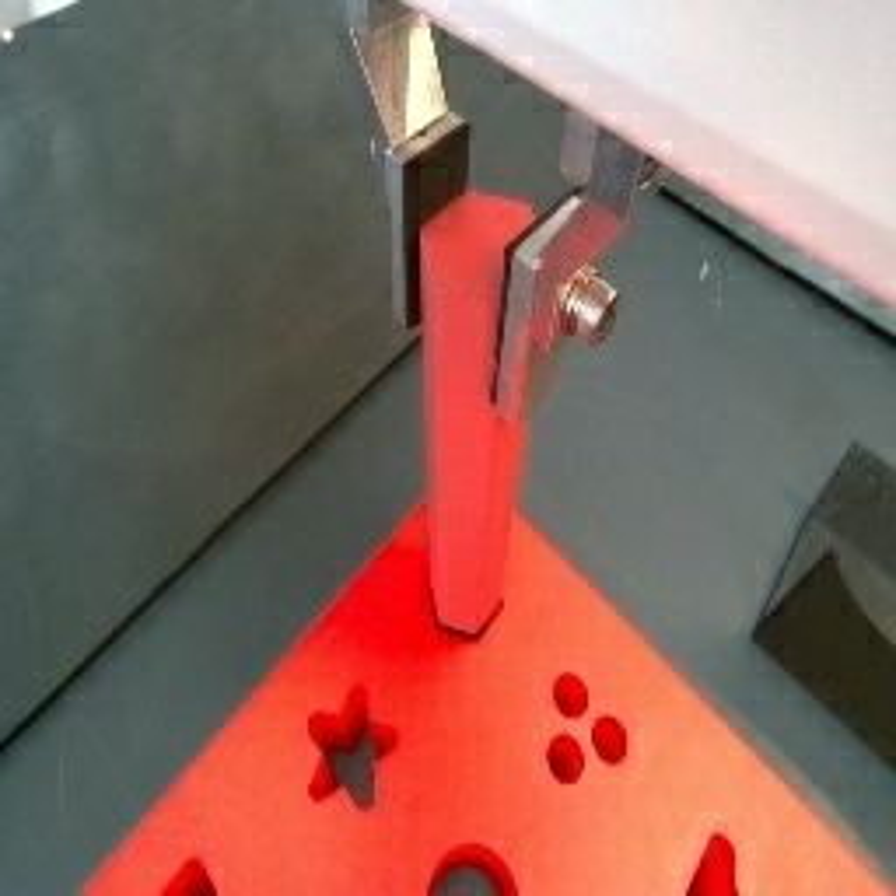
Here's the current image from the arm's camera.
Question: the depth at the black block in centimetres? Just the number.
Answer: 25.3

